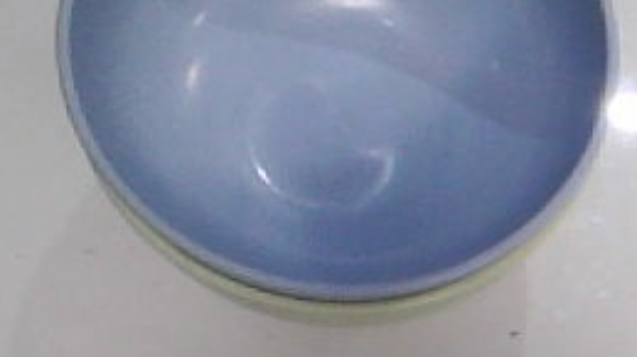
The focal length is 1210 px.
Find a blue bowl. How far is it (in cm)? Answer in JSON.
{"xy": [335, 52], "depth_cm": 35.5}
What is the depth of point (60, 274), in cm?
34.6
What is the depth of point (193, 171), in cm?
32.9
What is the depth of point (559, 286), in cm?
35.8
